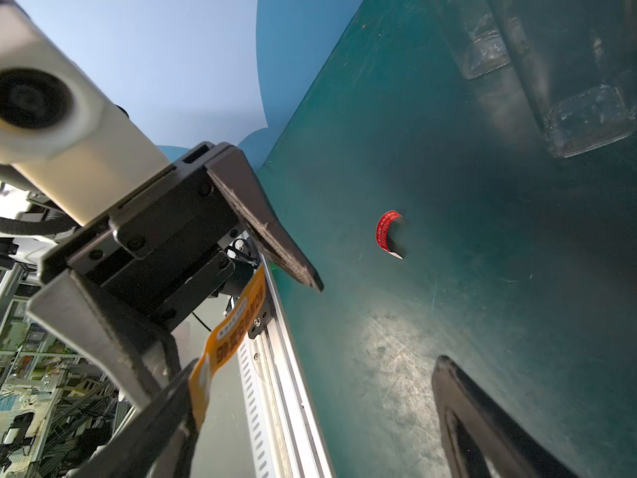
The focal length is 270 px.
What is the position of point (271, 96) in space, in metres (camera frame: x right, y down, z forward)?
(-0.113, -0.319, 0.623)

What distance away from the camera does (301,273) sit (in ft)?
0.409

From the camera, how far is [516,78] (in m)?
0.276

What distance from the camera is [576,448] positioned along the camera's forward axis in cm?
18.5

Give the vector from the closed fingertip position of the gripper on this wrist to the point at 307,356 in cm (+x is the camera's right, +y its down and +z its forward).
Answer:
(-1.5, 10.4, 27.9)

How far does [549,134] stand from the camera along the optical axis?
0.242 meters

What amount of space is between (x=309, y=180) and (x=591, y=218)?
381 millimetres

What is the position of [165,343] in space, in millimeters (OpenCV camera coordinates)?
(-78, 49, 137)

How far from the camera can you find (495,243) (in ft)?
0.823

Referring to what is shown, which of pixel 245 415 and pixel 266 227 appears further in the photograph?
pixel 245 415

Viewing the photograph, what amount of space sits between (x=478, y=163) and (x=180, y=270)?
0.292 m

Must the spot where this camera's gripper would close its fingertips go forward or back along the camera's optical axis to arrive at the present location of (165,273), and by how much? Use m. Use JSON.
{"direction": "forward", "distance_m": 0.048}

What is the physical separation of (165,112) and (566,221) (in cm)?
69.4

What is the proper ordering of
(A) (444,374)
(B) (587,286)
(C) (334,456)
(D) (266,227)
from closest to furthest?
(A) (444,374)
(D) (266,227)
(B) (587,286)
(C) (334,456)

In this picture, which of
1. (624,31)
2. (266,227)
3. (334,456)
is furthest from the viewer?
(334,456)

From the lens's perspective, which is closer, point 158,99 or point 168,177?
point 168,177

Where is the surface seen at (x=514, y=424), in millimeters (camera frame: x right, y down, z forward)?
(48, 43, 70)

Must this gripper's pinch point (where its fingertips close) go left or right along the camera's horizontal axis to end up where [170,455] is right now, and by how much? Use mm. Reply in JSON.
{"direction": "left", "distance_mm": 43}

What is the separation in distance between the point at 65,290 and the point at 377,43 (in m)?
0.547

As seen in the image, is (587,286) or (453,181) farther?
(453,181)

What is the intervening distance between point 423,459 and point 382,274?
0.534ft

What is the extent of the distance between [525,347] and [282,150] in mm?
547

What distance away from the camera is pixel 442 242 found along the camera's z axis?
0.936 feet

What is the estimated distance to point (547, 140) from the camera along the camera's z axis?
24.2 centimetres

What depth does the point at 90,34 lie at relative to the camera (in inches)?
18.20

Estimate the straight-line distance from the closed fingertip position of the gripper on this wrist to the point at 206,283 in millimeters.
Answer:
92

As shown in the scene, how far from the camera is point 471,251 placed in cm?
26.3
